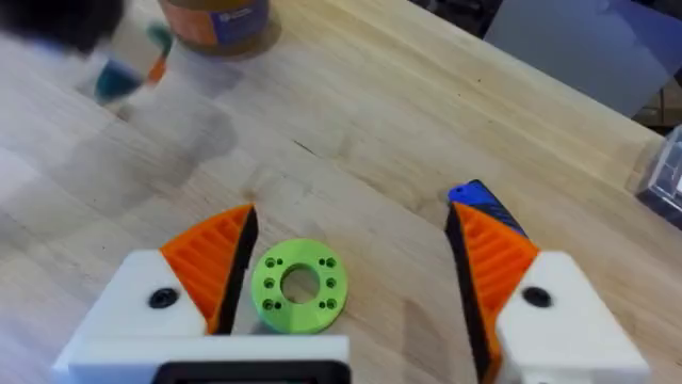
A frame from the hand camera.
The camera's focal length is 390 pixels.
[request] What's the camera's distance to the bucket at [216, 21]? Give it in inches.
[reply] Approx. 17 inches
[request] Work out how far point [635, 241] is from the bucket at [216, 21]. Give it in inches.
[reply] Approx. 22 inches
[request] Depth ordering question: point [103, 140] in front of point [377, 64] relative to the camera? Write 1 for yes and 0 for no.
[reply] 1
